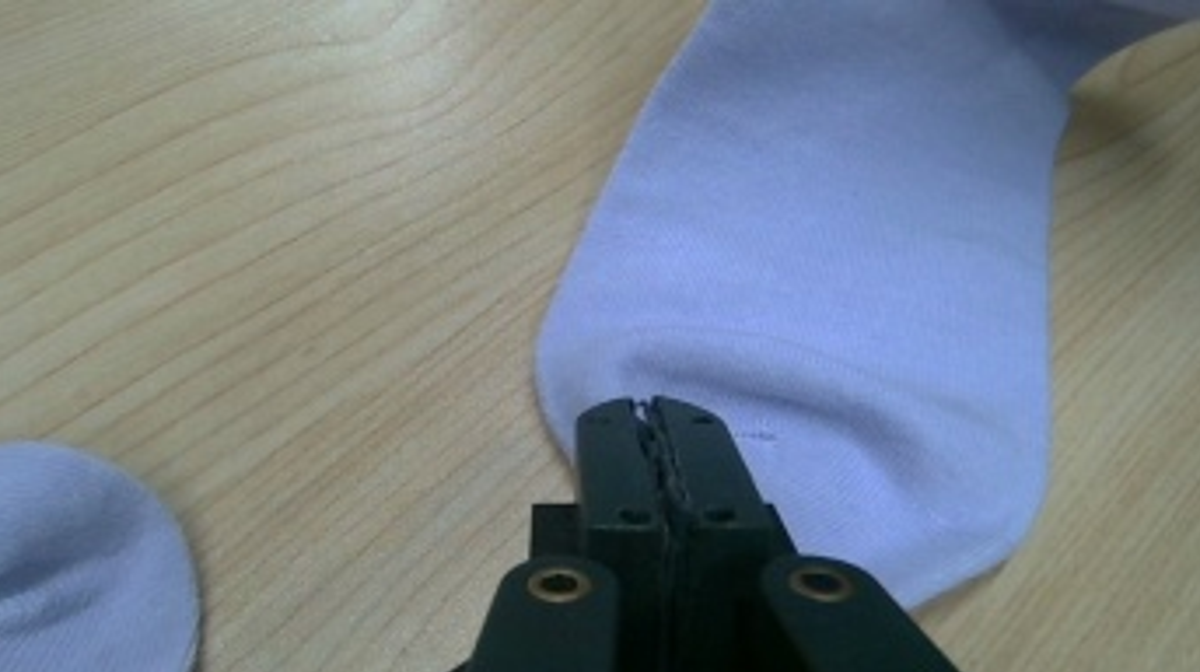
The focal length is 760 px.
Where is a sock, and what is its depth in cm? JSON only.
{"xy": [802, 288], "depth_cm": 11.9}
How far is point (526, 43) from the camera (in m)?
0.165
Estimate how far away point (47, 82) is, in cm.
15.3
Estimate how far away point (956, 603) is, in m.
0.102
